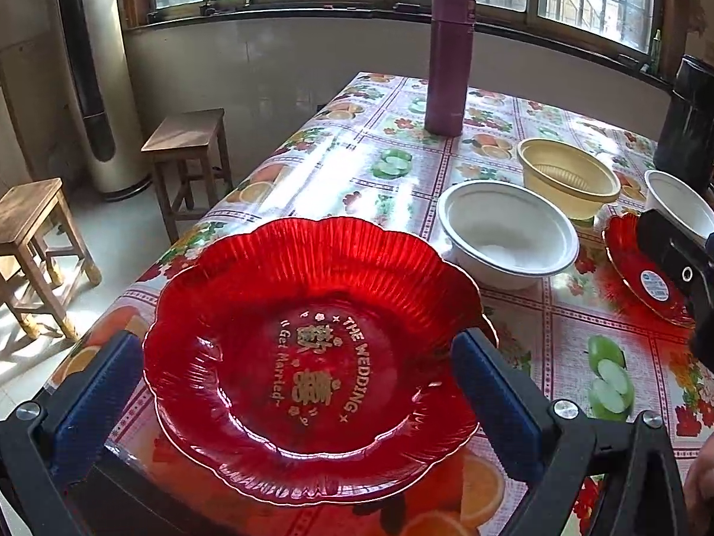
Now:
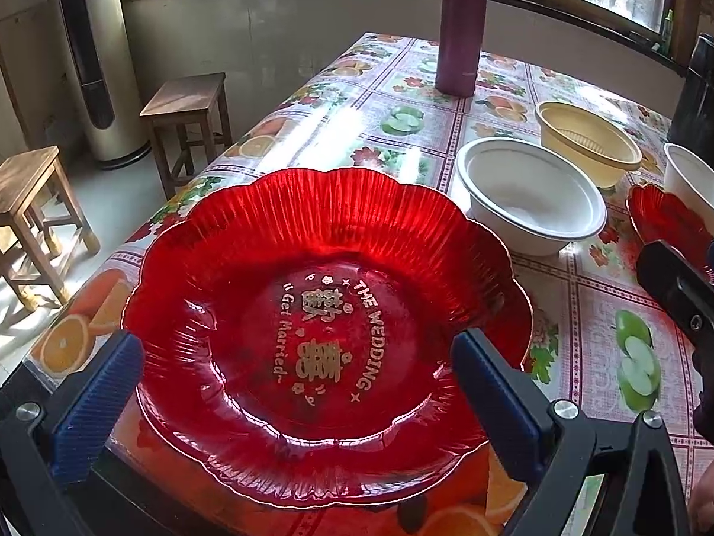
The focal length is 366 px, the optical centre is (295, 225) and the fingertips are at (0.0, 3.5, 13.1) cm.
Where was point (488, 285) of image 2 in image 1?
[461, 321]
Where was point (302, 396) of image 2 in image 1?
[297, 417]
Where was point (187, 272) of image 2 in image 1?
[196, 311]
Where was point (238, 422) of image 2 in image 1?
[243, 439]
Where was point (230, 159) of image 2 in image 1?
[231, 205]
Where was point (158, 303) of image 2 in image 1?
[172, 338]
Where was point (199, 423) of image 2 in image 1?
[211, 438]
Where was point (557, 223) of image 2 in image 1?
[533, 259]
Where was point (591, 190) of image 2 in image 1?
[566, 227]
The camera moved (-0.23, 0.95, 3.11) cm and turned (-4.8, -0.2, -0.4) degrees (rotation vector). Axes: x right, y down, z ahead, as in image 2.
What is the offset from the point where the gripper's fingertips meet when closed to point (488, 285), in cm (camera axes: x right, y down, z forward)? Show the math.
In image 1: (461, 321)
Lens distortion: too large to triangulate
Depth: about 18.0 cm
Right of the camera: about 10.7 cm
Down from the camera: about 3.3 cm
Offset = (right, down, depth) - fingertips = (10.7, 3.3, 18.0) - (0.0, 3.5, 13.1) = (10.7, -0.2, 4.9) cm
Would closing now pinch that exact spot? no
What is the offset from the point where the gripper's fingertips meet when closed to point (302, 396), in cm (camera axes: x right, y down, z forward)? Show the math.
In image 1: (297, 417)
Lens distortion: too large to triangulate
Depth: about 17.0 cm
Right of the camera: about 0.3 cm
Down from the camera: about 8.6 cm
Offset = (right, down, depth) - fingertips = (0.3, 8.6, 17.0) - (0.0, 3.5, 13.1) = (0.3, 5.1, 3.9) cm
Would closing now pinch that exact spot? no
